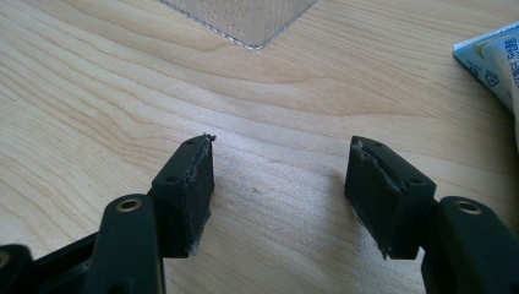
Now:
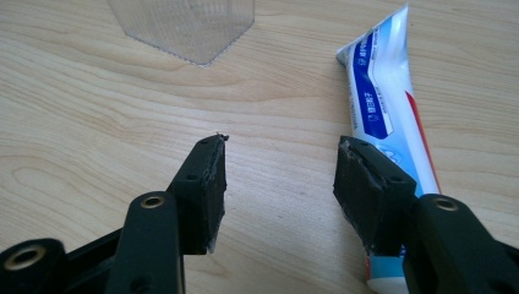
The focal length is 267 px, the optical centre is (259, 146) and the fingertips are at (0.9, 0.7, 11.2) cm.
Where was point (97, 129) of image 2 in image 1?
[87, 134]
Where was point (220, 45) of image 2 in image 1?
[281, 20]
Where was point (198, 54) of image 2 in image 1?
[248, 30]
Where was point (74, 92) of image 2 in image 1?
[59, 70]
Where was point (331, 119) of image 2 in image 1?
[458, 160]
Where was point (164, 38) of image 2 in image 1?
[199, 1]
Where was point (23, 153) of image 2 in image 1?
out of view
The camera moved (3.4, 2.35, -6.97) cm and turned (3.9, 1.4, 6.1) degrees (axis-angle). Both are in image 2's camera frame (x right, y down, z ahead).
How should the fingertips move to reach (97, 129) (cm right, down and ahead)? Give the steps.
Match in image 1: (87, 134)
Lens distortion: small
With the camera's turn undone = (87, 134) rotated by (-3.9, -1.4, -6.1) degrees = (78, 171)
Disparity in y = 171 − 129 = 42 px
Pixels from centre = 171 − 146 = 25 px
Depth = (focal length × move down − pixels from centre × move ahead) ÷ disparity = (267 × 2.35 − 25 × (-6.97)) ÷ 42 = (627.45 − (-174.25)) ÷ 42 = 801.7 ÷ 42 = 19.1 cm
Right of the camera = (x − centre x) × depth ÷ focal length = (97 − 259) × 19.1 ÷ 267 = -11.6 cm
Down from the camera = (y − centre y) × depth ÷ focal length = (129 − 146) × 19.1 ÷ 267 = -1.2 cm
From the fingertips = (right, down, depth) − fingertips = (-11.6, -1.2, 19.1) − (0.9, 0.7, 11.2) = (-12.5, -1.9, 7.9) cm
Between the fingers? no
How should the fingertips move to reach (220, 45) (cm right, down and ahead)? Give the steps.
Match in image 1: (281, 20)
Lens distortion: small
With the camera's turn undone = (281, 20) rotated by (-3.9, -1.4, -6.1) degrees = (262, 40)
Disparity in x = 262 − 220 = 42 px
Pixels from centre = 262 − 259 = 3 px
Depth = (focal length × move right − pixels from centre × move ahead) ÷ disparity = (267 × 3.4 − 3 × (-6.97)) ÷ 42 = (907.8 − (-20.91)) ÷ 42 = 928.71 ÷ 42 = 22.1 cm
Right of the camera = (x − centre x) × depth ÷ focal length = (220 − 259) × 22.1 ÷ 267 = -3.2 cm
Down from the camera = (y − centre y) × depth ÷ focal length = (45 − 146) × 22.1 ÷ 267 = -8.4 cm
From the fingertips = (right, down, depth) − fingertips = (-3.2, -8.4, 22.1) − (0.9, 0.7, 11.2) = (-4.1, -9.1, 10.9) cm
Between the fingers? no
